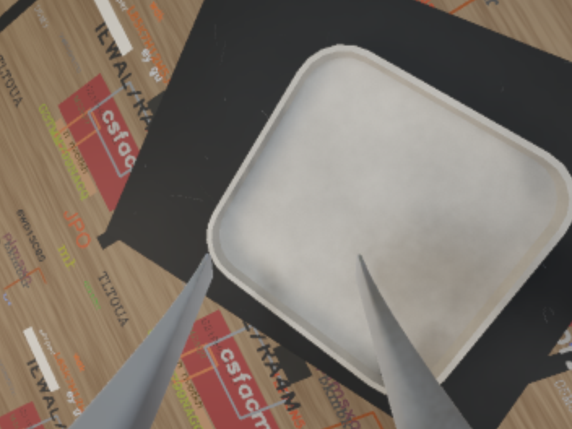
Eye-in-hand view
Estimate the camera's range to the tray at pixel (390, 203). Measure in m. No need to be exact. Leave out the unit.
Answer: 0.27
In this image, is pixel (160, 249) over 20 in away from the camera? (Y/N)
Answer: N
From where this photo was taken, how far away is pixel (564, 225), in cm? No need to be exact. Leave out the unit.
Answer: 23
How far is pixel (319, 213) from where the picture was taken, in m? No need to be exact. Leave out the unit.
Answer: 0.28
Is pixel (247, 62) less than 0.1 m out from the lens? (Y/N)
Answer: N
